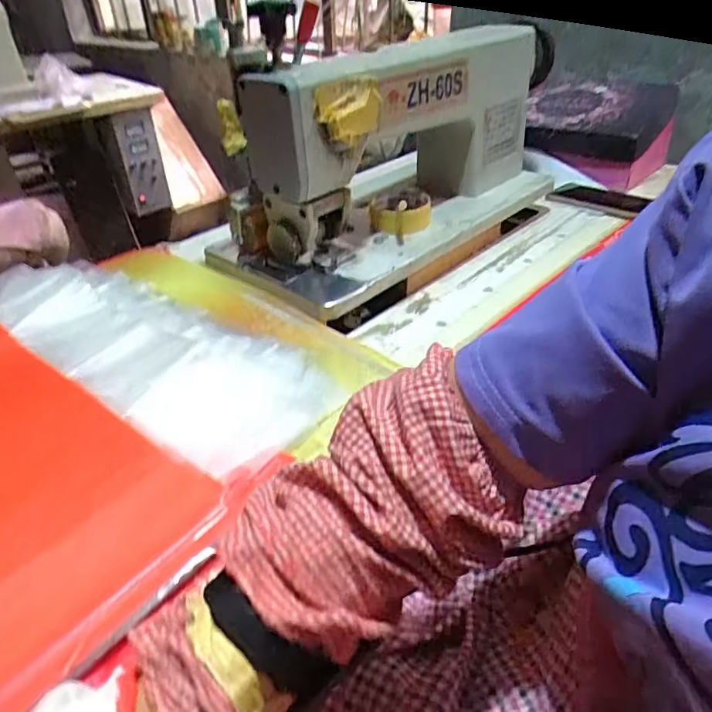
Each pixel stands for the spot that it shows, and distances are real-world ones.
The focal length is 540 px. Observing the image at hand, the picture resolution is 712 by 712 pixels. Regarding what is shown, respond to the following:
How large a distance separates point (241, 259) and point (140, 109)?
5.740 ft

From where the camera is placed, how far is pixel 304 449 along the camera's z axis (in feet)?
1.401

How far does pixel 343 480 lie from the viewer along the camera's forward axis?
0.831 ft

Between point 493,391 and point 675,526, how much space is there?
0.091 m

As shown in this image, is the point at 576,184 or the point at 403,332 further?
the point at 576,184

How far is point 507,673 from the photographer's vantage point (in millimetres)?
373

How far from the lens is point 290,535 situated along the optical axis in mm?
244

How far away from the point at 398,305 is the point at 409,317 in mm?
26

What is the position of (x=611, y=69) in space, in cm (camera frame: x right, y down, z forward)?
(59.0, -66.0, 123.9)

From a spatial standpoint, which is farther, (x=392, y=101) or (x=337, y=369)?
(x=392, y=101)

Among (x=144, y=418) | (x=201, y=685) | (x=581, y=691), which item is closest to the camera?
(x=201, y=685)

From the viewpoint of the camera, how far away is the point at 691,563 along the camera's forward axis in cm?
19.9

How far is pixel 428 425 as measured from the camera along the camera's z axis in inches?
10.20

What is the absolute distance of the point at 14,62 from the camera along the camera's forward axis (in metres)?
1.799

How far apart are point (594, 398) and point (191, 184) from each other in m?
2.392

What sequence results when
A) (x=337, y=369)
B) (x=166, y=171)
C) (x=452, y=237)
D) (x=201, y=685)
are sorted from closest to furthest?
(x=201, y=685)
(x=337, y=369)
(x=452, y=237)
(x=166, y=171)

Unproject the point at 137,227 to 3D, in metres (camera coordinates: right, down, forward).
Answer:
(-0.937, -0.550, 2.300)

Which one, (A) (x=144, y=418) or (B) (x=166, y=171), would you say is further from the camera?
(B) (x=166, y=171)

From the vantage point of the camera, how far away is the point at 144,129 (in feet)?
6.587

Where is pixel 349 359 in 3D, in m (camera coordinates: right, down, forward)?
(-0.006, 0.003, 0.524)

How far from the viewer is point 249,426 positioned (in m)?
0.443

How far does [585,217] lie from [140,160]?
1.798m

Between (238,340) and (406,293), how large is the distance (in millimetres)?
252
